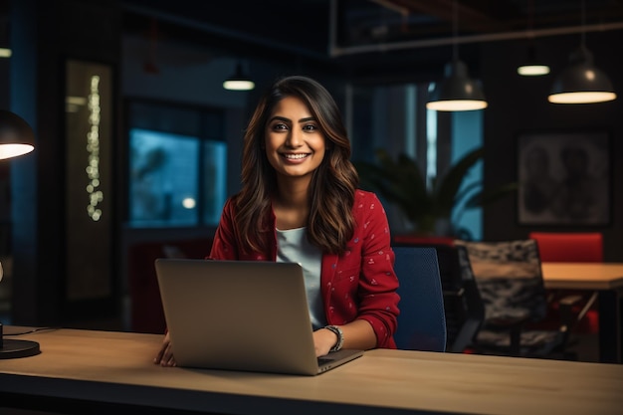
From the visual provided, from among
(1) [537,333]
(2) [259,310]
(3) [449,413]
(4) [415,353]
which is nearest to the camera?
(3) [449,413]

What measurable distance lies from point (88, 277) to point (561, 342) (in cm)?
526

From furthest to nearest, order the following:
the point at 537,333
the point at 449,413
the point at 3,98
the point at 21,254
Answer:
the point at 3,98, the point at 21,254, the point at 537,333, the point at 449,413

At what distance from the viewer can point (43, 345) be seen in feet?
7.14

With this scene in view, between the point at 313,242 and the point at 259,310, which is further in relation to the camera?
the point at 313,242

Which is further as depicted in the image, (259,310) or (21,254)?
(21,254)

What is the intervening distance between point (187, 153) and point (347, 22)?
3.96 metres

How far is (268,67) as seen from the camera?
45.5ft

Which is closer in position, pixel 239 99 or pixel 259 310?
pixel 259 310

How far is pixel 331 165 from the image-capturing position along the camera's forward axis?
2.42 m

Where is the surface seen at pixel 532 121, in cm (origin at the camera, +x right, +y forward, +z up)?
(232, 952, 90)

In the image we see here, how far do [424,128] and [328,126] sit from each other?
31.4ft

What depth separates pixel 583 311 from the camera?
5.05 meters

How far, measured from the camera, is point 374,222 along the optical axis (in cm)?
243

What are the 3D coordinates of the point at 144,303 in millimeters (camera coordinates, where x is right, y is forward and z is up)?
(-1294, 7047, -742)

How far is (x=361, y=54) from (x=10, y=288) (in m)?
5.35

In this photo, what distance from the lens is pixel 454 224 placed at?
10844 mm

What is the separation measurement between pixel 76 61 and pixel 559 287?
211 inches

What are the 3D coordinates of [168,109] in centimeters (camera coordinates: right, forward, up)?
(-210, 1333, 143)

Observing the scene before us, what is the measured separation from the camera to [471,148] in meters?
11.3

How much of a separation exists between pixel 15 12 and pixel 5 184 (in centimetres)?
300

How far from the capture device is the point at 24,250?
8.35 metres

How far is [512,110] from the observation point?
9609 millimetres
